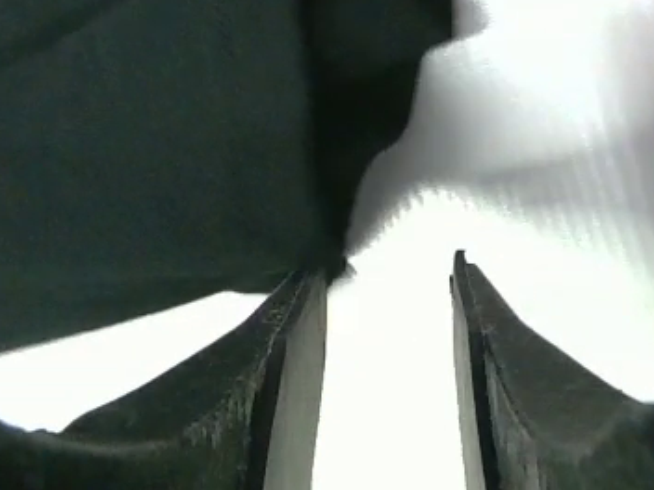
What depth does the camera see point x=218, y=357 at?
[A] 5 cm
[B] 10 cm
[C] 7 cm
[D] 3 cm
[B] 10 cm
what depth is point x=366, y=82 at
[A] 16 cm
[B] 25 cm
[A] 16 cm
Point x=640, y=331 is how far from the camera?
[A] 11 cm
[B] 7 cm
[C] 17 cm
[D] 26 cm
[C] 17 cm
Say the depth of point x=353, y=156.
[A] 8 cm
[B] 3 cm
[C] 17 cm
[C] 17 cm
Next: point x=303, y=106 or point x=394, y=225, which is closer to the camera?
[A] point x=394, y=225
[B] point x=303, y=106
[B] point x=303, y=106
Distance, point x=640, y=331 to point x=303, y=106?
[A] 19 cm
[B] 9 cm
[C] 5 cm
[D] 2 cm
[B] 9 cm
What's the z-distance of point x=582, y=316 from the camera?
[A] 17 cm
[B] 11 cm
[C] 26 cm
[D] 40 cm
[A] 17 cm
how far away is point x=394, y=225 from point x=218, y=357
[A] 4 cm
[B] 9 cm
[B] 9 cm
